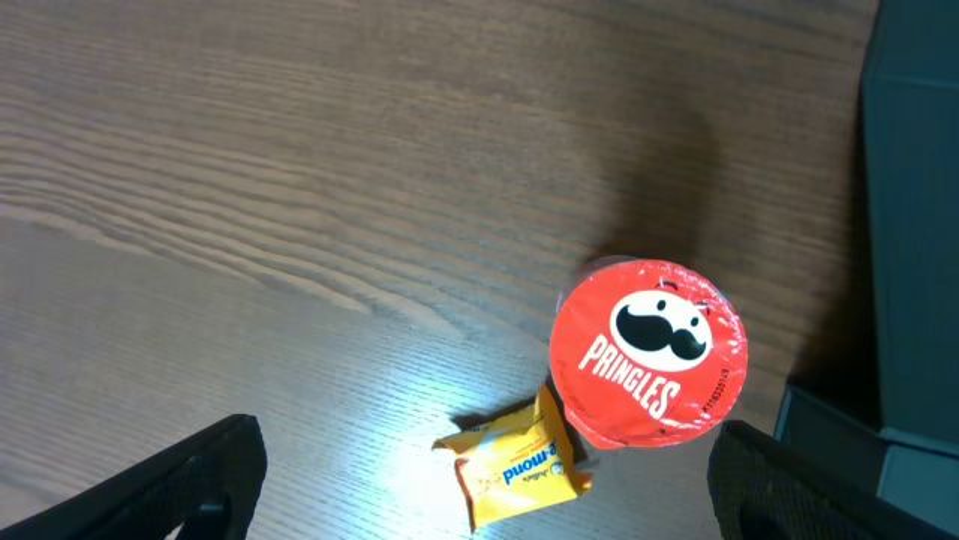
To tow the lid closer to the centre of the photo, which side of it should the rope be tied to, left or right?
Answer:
left
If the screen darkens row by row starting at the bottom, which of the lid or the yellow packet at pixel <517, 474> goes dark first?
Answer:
the yellow packet
